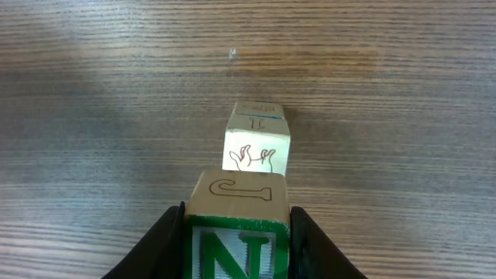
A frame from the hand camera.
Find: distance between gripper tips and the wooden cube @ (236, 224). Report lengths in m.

approx 0.009 meters

